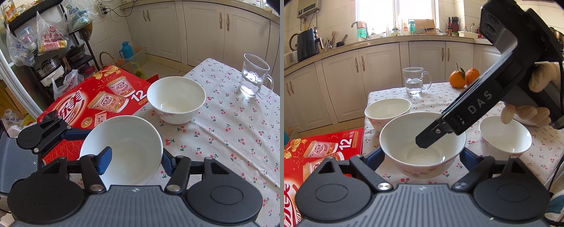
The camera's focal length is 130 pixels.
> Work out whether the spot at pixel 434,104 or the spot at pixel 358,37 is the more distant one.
The spot at pixel 358,37 is further.
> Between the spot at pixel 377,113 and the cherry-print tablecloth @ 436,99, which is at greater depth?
The cherry-print tablecloth @ 436,99 is farther.
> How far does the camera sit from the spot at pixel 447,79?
It's 1.4 m away.
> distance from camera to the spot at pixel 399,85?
Maybe 1.2 m.
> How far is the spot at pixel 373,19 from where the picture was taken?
Maybe 1.2 m.
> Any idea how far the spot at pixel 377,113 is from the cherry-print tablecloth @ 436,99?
Approximately 0.2 m.
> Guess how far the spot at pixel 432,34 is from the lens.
Depth: 1.4 m.
